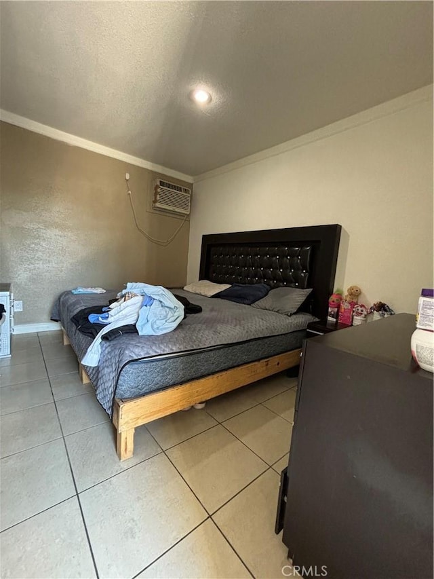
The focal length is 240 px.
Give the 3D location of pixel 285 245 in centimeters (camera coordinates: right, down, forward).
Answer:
(80, -52, 275)

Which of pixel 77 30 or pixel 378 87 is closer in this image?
pixel 77 30

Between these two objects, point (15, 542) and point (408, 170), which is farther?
point (408, 170)

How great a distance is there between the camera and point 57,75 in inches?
75.9

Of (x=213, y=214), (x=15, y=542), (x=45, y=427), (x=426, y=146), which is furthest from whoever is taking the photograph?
(x=213, y=214)

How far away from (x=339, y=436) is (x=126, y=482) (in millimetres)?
1002

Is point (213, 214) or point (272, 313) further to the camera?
point (213, 214)

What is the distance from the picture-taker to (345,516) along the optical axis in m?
0.67

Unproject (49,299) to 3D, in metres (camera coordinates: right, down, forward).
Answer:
(-2.13, 0.13, 2.98)

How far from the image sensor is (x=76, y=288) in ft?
9.68

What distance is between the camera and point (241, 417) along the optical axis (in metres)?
1.63

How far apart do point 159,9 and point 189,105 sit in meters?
0.82

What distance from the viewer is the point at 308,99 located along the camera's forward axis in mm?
2037

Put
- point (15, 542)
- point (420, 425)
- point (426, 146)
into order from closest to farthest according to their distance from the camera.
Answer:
point (420, 425) < point (15, 542) < point (426, 146)

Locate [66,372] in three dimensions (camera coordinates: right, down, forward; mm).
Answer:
(-1305, 725, 2043)

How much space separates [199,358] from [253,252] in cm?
197

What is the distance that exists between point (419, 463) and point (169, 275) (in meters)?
3.80

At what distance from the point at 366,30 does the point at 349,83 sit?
44 centimetres

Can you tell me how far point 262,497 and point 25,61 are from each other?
328cm

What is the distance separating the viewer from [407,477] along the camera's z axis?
561mm

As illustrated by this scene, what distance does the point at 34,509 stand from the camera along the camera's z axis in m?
0.95

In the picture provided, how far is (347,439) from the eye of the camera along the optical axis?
2.17ft

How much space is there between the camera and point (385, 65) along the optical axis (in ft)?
5.39
